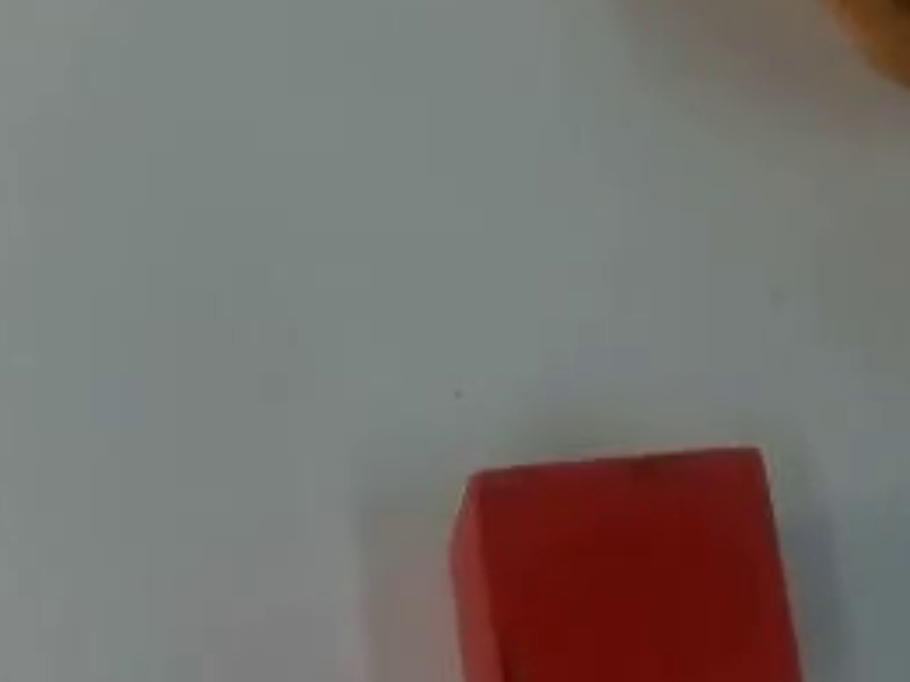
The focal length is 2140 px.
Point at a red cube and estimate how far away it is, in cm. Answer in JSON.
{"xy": [624, 613], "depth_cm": 33.6}
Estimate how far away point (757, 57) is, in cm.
42.4
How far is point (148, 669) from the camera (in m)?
0.380
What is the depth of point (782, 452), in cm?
39.9
